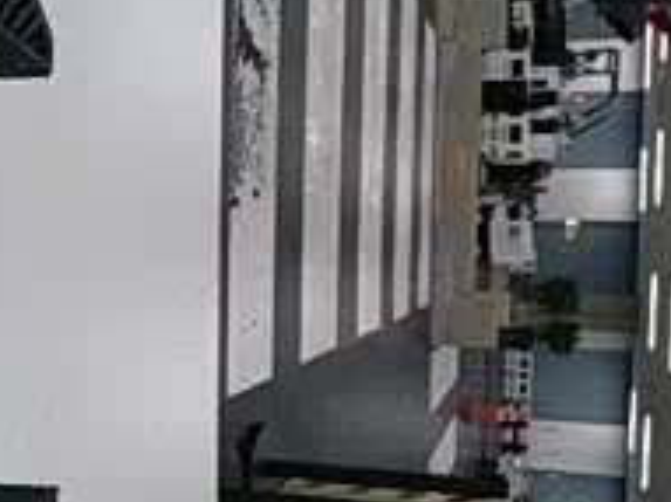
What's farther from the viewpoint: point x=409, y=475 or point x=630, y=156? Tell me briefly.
Farther: point x=630, y=156
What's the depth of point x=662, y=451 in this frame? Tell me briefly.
That's 10.31 metres.
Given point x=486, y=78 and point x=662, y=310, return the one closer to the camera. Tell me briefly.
Should be point x=486, y=78.
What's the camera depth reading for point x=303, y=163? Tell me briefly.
The depth is 3.14 metres.
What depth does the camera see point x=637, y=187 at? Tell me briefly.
Maybe 12.76 metres.
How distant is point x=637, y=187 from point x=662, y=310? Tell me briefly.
That's roughly 2.70 metres.
